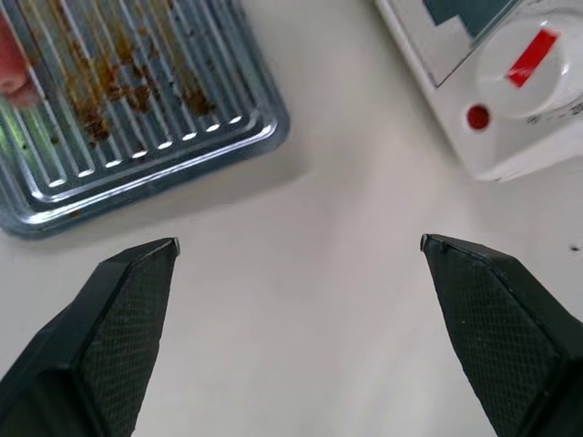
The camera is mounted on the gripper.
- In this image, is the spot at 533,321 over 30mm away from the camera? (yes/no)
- Yes
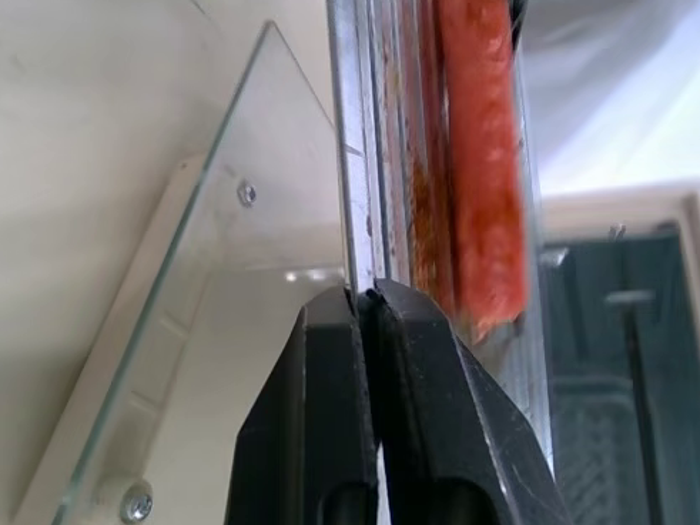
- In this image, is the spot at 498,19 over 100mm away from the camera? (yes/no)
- Yes
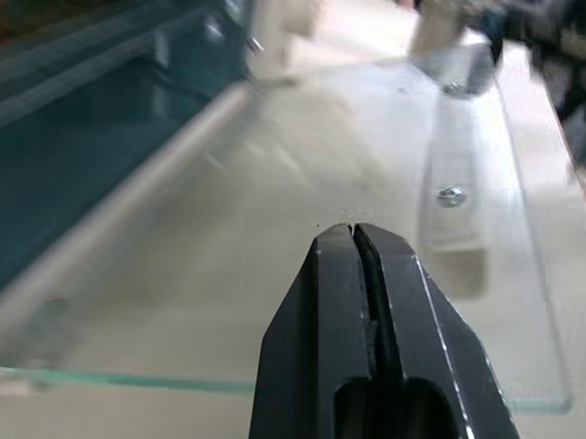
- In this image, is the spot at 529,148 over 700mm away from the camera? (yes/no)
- No
